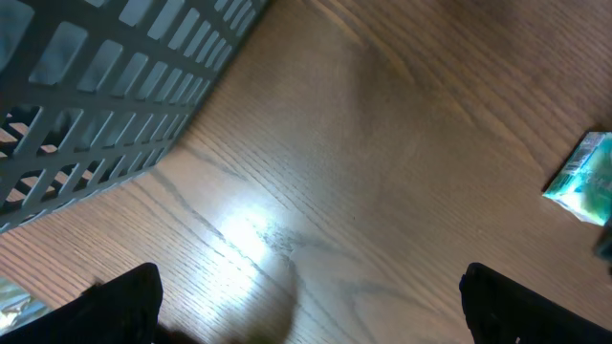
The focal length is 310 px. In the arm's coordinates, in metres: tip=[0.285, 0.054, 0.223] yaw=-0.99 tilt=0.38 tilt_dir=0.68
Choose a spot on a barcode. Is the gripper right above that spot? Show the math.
Barcode: pixel (591, 141)
Going straight down, the gripper lands at: (316, 186)
Gap right in the picture ≈ 0.265 m
Gap up in the picture ≈ 0.051 m
Picture right, in the arm's axes = (cos(yaw), sin(yaw)) = (cos(-0.99), sin(-0.99)) = (0.549, -0.836)
Picture up, in the arm's axes = (-sin(yaw), cos(yaw)) = (0.836, 0.549)
Move = gap right * picture right + gap up * picture up = 0.265 * (0.549, -0.836) + 0.051 * (0.836, 0.549) = (0.188, -0.194) m
New position = tip + move = (0.285, 0.054) + (0.188, -0.194) = (0.473, -0.140) m
Length of the move = sqrt(0.188^2 + (-0.194)^2) = 0.270 m
Lined up (within 0.02 m)? 0.270 >= 0.02, so no
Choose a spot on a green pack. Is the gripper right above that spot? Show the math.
Green pack: pixel (579, 190)
Going straight down, the gripper lands at: (316, 186)
Gap right in the picture ≈ 0.245 m
Gap up in the picture ≈ 0.005 m
Picture right, in the arm's axes = (cos(yaw), sin(yaw)) = (cos(-0.99), sin(-0.99)) = (0.549, -0.836)
Picture up, in the arm's axes = (-sin(yaw), cos(yaw)) = (0.836, 0.549)
Move = gap right * picture right + gap up * picture up = 0.245 * (0.549, -0.836) + 0.005 * (0.836, 0.549) = (0.139, -0.202) m
New position = tip + move = (0.285, 0.054) + (0.139, -0.202) = (0.424, -0.148) m
Length of the move = sqrt(0.139^2 + (-0.202)^2) = 0.245 m
Lined up (within 0.02 m)? 0.245 >= 0.02, so no
